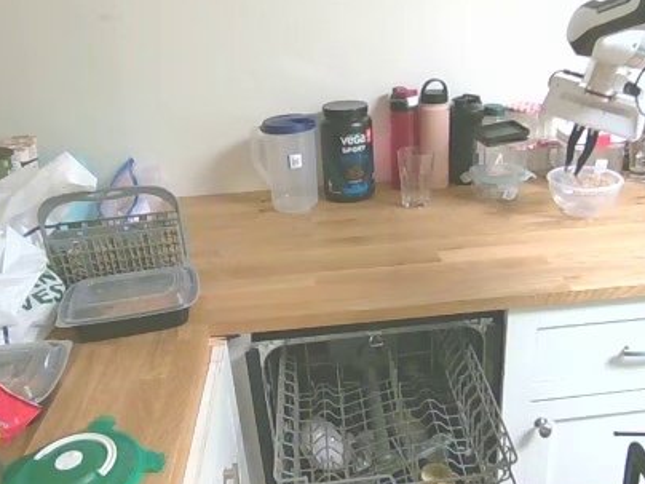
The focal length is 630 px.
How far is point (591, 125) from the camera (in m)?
1.257
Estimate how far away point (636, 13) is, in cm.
96.8
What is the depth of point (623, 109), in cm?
122.4
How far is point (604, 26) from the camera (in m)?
1.042
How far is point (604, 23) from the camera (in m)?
1.045
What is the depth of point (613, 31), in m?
1.028
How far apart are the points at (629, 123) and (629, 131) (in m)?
0.015
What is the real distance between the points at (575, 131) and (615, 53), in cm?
20.4
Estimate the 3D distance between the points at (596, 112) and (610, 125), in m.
0.038
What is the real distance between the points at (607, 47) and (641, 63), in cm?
7.3
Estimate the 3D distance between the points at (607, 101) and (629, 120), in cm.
5.7
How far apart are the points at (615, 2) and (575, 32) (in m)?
0.099
